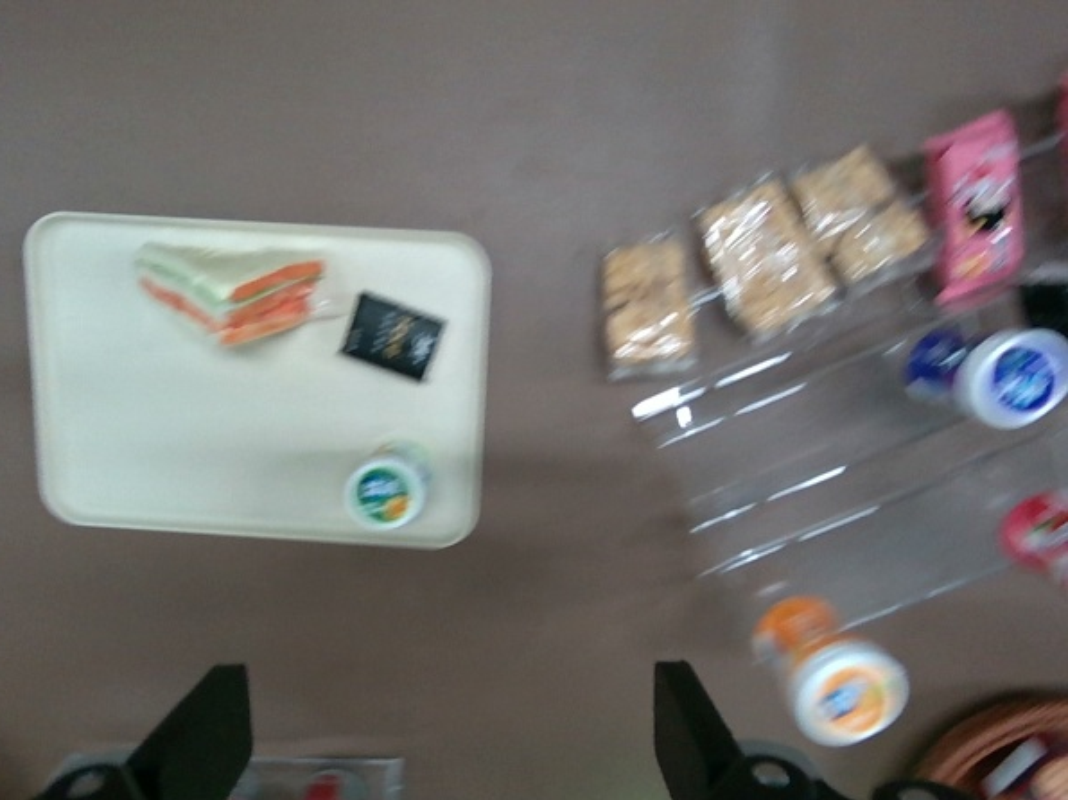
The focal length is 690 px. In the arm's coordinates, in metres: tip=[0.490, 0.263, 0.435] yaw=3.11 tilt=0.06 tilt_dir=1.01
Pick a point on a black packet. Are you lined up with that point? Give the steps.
Black packet: pixel (392, 336)
Spot straight below the gripper: (507, 401)
Offset right in the image: about -0.091 m
Offset up in the image: about 0.058 m
Image right, in the arm's axes = (cos(yaw), sin(yaw)) = (cos(3.11), sin(3.11)) = (-1.000, 0.032)
Image up, in the arm's axes = (-sin(yaw), cos(yaw)) = (-0.032, -1.000)
Move = offset right * image right + offset up * image up = -0.091 * (-1.000, 0.032) + 0.058 * (-0.032, -1.000) = (0.089, -0.061) m
Target = tip + move = (0.490, 0.263) + (0.089, -0.061) = (0.579, 0.202) m
Distance to move = sqrt(0.089^2 + (-0.061)^2) = 0.108 m
Lined up (within 0.02 m)? 0.108 >= 0.02, so no
